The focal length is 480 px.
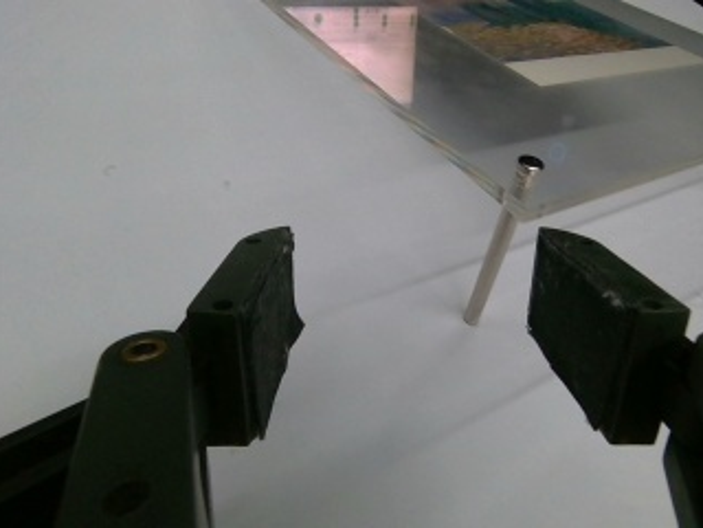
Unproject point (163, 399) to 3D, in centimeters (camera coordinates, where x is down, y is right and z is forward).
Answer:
(1.7, -2.4, 6.3)

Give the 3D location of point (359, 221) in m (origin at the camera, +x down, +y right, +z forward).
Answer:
(-0.018, 0.004, 0.201)

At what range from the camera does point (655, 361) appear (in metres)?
0.073

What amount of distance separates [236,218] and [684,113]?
0.624 feet

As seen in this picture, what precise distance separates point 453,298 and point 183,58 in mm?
180

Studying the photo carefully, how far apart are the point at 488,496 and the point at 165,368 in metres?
0.116

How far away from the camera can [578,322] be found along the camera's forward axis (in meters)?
0.086

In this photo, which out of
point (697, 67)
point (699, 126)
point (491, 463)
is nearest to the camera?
point (491, 463)

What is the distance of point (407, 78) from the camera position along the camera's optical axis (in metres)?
0.178

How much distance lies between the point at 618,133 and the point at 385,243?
0.097 metres

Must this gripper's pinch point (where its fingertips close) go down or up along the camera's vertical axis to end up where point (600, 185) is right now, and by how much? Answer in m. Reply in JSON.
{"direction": "up", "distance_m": 0.032}

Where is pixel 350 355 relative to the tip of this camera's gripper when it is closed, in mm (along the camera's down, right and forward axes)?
(24, -17, 51)

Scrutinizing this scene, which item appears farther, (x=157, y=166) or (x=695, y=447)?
(x=157, y=166)

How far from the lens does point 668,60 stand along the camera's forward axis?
0.772ft

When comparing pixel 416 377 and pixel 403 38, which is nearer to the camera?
pixel 416 377

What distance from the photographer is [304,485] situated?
5.34 inches

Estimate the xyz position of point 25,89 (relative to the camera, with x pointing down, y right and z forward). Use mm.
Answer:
(-74, -137, 209)

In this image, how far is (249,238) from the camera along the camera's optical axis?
99 mm

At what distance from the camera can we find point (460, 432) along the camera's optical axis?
154 mm

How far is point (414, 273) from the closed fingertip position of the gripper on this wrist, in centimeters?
7.8

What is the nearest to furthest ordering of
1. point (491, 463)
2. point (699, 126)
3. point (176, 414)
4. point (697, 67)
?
1. point (176, 414)
2. point (491, 463)
3. point (699, 126)
4. point (697, 67)

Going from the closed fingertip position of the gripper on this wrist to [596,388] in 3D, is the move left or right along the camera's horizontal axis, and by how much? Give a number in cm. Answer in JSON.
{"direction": "right", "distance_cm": 2.6}

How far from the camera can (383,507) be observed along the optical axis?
0.136 metres

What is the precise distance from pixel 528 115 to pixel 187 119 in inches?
5.75

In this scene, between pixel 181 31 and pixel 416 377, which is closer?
pixel 416 377

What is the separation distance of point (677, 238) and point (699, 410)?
21.3 cm

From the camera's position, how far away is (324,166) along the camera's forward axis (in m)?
0.218
